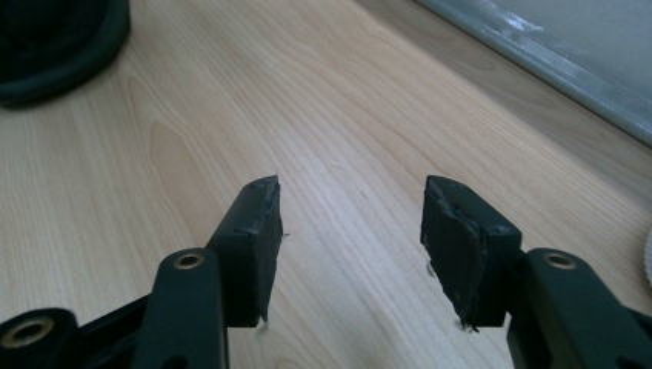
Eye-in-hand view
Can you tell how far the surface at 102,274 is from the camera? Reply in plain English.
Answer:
The distance between the lens and the surface at 102,274 is 17.2 centimeters.
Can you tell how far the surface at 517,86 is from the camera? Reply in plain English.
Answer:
The distance between the lens and the surface at 517,86 is 23.0 centimeters.
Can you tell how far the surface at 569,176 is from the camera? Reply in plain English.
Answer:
The distance between the lens and the surface at 569,176 is 18.9 centimeters.
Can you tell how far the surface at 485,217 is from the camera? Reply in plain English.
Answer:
The distance between the lens and the surface at 485,217 is 7.6 centimeters.
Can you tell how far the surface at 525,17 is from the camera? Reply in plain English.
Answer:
The distance between the lens and the surface at 525,17 is 26.7 centimeters.
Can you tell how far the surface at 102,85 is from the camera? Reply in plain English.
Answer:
The distance between the lens and the surface at 102,85 is 25.3 centimeters.
